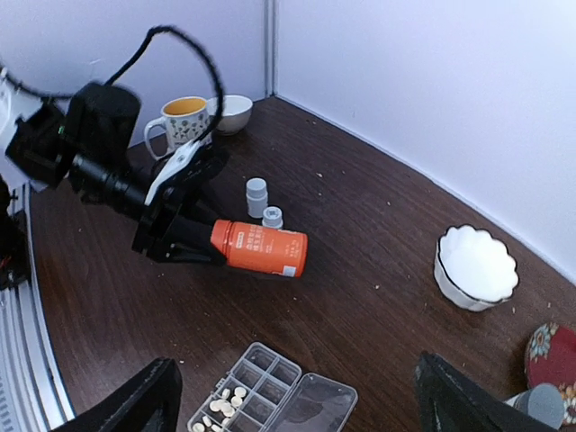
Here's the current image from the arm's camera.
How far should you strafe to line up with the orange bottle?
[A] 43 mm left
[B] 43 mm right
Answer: [A]
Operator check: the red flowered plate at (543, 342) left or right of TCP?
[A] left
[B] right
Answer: [B]
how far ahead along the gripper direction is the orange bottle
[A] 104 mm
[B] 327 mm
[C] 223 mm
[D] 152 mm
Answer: [C]
